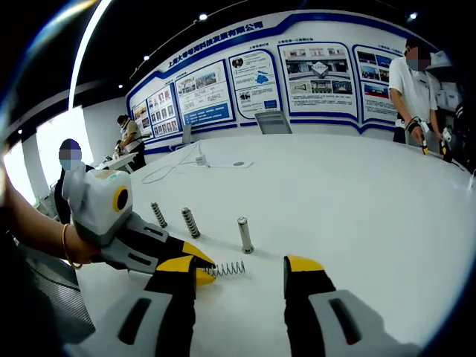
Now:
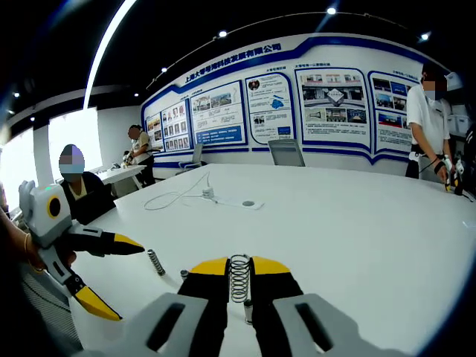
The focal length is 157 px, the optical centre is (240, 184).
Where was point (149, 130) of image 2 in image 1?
[137, 119]
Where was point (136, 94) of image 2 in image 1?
[120, 86]
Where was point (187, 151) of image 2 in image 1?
[176, 134]
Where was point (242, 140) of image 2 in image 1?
[230, 117]
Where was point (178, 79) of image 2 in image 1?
[161, 65]
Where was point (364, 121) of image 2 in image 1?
[350, 92]
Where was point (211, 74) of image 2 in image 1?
[194, 57]
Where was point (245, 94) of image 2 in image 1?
[229, 72]
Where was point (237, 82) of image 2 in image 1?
[221, 61]
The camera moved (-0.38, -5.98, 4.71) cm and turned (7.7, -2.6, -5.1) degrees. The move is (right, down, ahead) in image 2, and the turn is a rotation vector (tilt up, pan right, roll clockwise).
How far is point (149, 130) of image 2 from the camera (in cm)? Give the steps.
Match in image 1: (137, 119)
Lens distortion: too large to triangulate
Estimated depth ≈ 374.9 cm
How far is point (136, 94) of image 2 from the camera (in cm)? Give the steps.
Match in image 1: (120, 86)
Lens distortion: too large to triangulate
Estimated depth ≈ 311.1 cm
